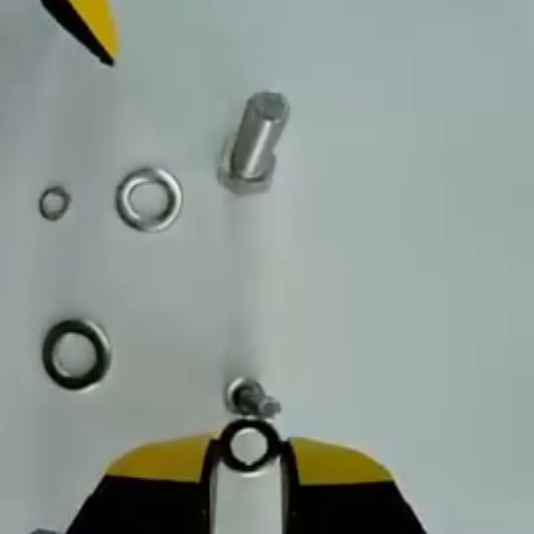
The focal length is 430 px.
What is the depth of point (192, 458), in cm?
9.1
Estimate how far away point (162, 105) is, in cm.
24.1
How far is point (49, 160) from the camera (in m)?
0.224
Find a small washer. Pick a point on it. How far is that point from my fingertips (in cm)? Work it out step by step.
Where the fingertips would meet: pixel (245, 448), depth ≈ 12.5 cm
Small washer: pixel (152, 174), depth ≈ 22.8 cm
Forward = object depth - fingertip depth = 22.8 - 12.5 = 10.3 cm
Right of the fingertips ≈ -4.8 cm
Down from the fingertips ≈ -10.5 cm
Total distance = √(forward² + right² + down²) = √(10.3² + (-4.8)² + (-10.5)²) = 15.5 cm
